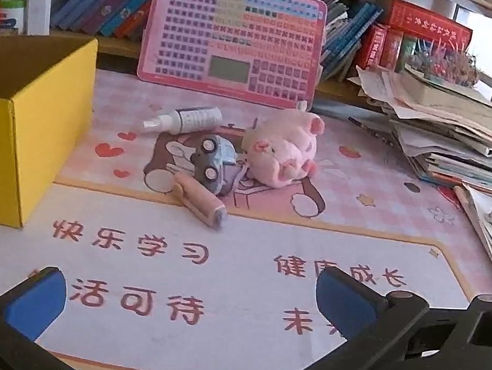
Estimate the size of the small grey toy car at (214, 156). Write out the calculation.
True size ≈ 5.3 cm
Edge pixels: (202, 185), (223, 138)
Size in the image = √((223 - 202)² + (185 - 138)²) = 51 px
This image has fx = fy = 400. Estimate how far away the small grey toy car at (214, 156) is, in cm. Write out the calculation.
Distance from the camera = focal length × true size / size in the image = 400 × 5.3 / 51 = 41.6 cm
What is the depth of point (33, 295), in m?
0.106
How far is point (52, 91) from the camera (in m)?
0.345
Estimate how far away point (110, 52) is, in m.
0.726
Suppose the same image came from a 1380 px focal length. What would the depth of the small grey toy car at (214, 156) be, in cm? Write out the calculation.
Distance from the camera = focal length × true size / size in the image = 1380 × 5.3 / 51 = 143.4 cm
